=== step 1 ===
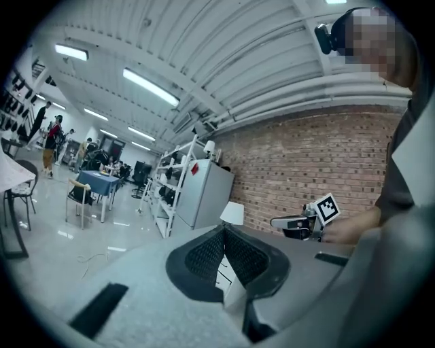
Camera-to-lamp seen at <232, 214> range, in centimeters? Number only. 85
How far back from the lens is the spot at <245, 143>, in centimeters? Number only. 173
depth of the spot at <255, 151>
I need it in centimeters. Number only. 153
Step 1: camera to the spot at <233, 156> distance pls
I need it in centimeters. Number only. 184
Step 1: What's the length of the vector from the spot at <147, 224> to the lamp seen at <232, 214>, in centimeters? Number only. 214
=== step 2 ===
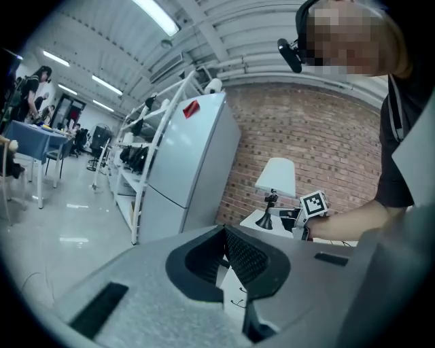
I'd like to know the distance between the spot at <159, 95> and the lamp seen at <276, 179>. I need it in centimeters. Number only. 185
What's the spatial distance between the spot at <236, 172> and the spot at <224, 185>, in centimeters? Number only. 20
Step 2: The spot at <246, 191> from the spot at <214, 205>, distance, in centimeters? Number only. 35
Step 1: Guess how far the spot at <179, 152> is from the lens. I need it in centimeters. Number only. 236
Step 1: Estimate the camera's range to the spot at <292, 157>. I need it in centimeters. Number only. 111
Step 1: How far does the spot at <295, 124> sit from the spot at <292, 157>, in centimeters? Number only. 53
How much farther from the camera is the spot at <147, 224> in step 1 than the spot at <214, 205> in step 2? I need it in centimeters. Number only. 90
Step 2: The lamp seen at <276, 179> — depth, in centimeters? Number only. 44
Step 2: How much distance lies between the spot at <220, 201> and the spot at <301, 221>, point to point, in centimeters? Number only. 87
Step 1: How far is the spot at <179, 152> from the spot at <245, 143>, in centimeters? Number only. 156
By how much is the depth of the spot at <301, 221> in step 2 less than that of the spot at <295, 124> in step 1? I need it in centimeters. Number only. 94
